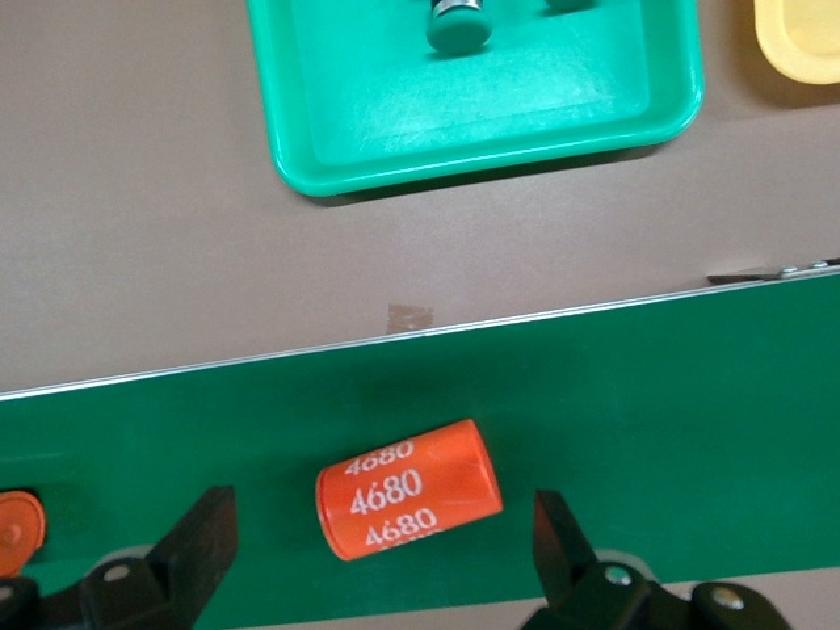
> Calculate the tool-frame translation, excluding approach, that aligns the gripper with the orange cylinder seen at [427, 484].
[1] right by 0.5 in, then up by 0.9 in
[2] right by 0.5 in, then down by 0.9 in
2
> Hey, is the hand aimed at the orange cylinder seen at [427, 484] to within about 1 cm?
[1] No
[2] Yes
1
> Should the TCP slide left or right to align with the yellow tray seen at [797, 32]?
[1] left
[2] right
2
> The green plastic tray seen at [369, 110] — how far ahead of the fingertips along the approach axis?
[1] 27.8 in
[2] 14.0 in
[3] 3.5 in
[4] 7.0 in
4
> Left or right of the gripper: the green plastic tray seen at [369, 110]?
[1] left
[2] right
1
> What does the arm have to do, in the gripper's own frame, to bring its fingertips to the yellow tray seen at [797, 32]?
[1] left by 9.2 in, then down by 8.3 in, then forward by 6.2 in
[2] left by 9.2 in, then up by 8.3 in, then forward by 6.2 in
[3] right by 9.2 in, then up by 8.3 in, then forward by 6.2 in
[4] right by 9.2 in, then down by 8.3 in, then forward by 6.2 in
3
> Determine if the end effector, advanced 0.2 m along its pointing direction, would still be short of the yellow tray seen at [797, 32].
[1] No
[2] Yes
1
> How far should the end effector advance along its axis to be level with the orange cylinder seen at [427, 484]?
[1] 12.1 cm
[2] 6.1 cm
2
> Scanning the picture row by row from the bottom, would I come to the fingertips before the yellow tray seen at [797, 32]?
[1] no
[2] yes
2
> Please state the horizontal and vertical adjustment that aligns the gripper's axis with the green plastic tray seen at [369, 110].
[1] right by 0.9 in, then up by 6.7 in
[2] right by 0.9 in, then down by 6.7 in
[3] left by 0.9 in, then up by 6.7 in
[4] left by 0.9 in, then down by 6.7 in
3
